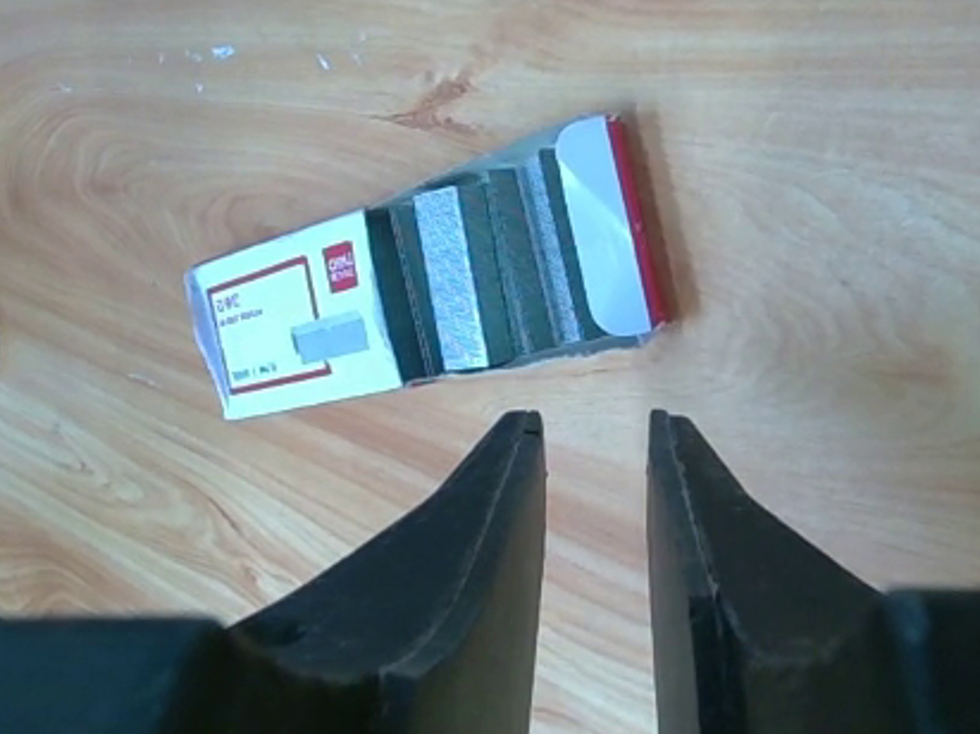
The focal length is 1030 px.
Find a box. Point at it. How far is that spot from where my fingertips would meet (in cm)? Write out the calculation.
Where the fingertips would meet: at (552, 440), depth ≈ 14.9 cm
Box: at (487, 275), depth ≈ 19.7 cm
Forward = object depth − fingertip depth = 19.7 − 14.9 = 4.8 cm
Right of the fingertips ≈ -1.4 cm
Down from the fingertips ≈ -2.6 cm
Straight-line distance = √(forward² + right² + down²) = √(4.8² + (-1.4)² + (-2.6)²) = 5.6 cm
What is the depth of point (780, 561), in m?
0.09
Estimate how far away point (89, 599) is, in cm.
33.5
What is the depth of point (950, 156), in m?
0.15
